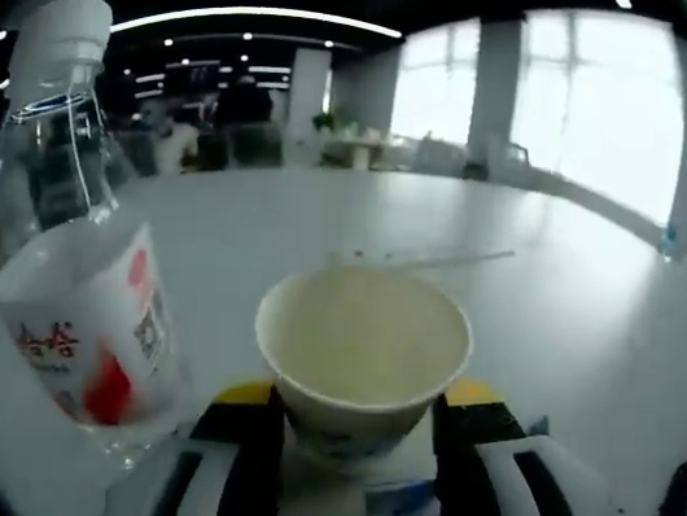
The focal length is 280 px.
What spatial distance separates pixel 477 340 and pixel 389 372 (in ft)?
0.371

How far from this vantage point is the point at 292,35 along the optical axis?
3701 millimetres

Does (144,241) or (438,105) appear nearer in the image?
(144,241)

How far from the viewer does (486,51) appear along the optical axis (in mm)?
2123

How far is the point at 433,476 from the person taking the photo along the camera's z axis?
97 millimetres

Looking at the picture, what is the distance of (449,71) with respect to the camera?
9.031 ft

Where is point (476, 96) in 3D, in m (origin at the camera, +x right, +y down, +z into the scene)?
(1.484, -1.848, 2.470)

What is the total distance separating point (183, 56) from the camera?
3.454m

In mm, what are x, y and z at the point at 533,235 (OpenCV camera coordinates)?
(393, -49, 472)

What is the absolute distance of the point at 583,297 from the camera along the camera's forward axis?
26.1cm

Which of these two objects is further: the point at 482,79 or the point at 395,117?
the point at 395,117

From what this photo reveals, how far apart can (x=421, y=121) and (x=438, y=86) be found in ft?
1.945

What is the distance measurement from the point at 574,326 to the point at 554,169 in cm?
240.9

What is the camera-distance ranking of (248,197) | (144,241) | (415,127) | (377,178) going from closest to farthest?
(144,241), (248,197), (377,178), (415,127)

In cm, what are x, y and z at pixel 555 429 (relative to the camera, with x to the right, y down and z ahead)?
(13.4, 10.9, 10.9)

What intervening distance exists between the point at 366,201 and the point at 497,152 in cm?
108.6

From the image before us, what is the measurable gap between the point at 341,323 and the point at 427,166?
256.4 cm

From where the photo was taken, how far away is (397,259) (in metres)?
0.306

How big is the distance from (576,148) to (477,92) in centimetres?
137.7

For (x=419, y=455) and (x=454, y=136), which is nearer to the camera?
(x=419, y=455)

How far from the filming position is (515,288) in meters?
0.269

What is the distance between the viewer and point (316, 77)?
15.333 feet

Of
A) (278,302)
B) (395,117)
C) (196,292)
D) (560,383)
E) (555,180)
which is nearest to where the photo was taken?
(278,302)
